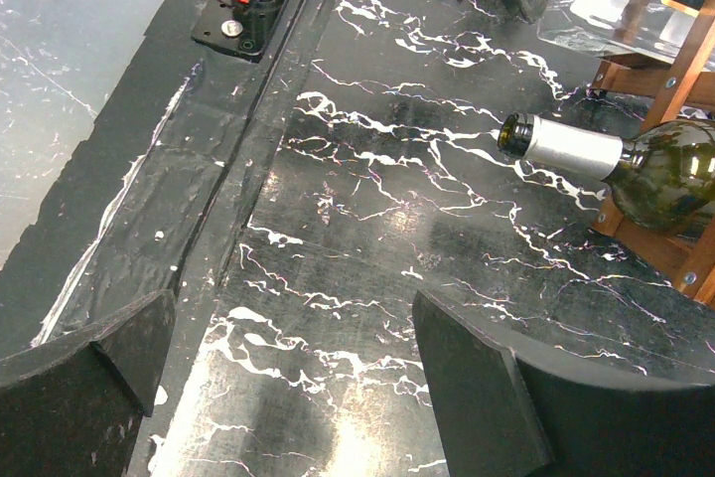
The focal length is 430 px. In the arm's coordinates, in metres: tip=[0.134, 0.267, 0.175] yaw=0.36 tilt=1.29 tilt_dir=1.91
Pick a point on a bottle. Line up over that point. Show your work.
Bottle: at (658, 168)
Where the gripper would land: (275, 364)
Error right in the image ≈ 0.233 m
Error up in the image ≈ 0.105 m
Image right, in the arm's axes = (cos(yaw), sin(yaw)) = (cos(0.36), sin(0.36)) = (0.936, 0.352)
Image up, in the arm's axes = (-sin(yaw), cos(yaw)) = (-0.352, 0.936)
Move = error right × image right + error up × image up = 0.233 × (0.936, 0.352) + 0.105 × (-0.352, 0.936) = (0.181, 0.180) m
New position = tip + move = (0.134, 0.267) + (0.181, 0.180) = (0.315, 0.447) m
Distance to move = √(0.181² + 0.180²) = 0.255 m
Already lined up (within 0.02 m)? 0.255 ≥ 0.02, so no
